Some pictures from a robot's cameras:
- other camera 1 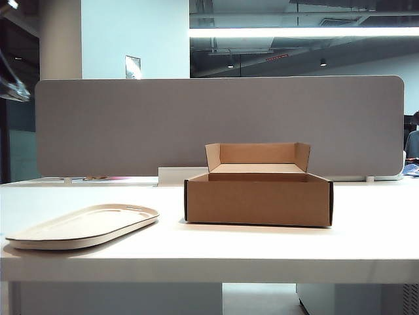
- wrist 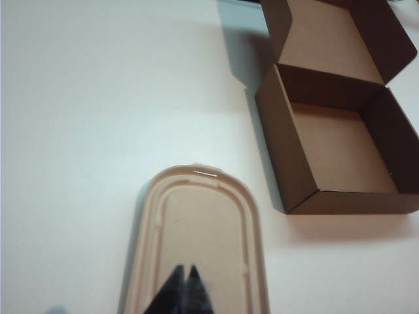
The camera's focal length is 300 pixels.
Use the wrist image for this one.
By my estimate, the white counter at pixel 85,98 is 33.4 centimetres from the camera.
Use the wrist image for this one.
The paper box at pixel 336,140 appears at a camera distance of 44.3 centimetres.
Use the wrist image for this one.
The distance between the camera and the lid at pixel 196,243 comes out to 28.7 centimetres.
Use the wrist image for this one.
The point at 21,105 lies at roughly 30.3 centimetres from the camera.
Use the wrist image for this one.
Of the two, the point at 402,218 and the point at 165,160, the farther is the point at 402,218.
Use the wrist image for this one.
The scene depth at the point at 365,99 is 48.0 centimetres.
